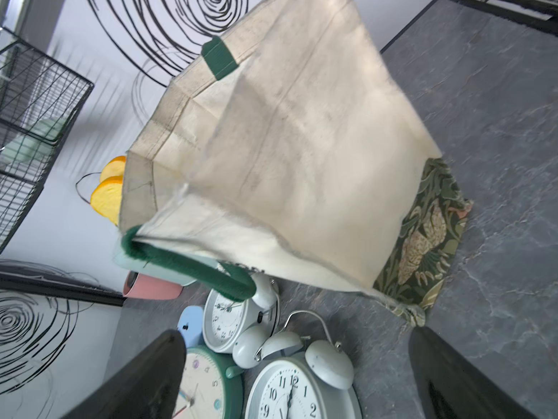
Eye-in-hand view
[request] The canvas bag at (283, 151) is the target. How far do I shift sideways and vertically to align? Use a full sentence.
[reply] Relative to where the gripper currently aims, the canvas bag lies 8 mm left and 53 mm up.
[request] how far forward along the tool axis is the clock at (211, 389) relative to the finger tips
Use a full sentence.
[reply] Measured along the approach axis, the fingertips are short of the clock at (211, 389) by 113 mm.
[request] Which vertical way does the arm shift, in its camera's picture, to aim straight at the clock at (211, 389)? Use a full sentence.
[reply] To point right at the clock at (211, 389), the image-frame shift for the gripper is down.
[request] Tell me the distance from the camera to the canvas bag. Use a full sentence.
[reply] The distance between the lens and the canvas bag is 127 mm.
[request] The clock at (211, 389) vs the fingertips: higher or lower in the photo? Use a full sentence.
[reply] In the photo, the clock at (211, 389) appears lower than the fingertips.
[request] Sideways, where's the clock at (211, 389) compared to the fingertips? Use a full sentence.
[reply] I need to move sideways to line up with the clock at (211, 389), and the move is 111 mm left.
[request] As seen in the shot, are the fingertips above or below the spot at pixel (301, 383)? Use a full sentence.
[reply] The fingertips appear above the spot at pixel (301, 383) in the shot.
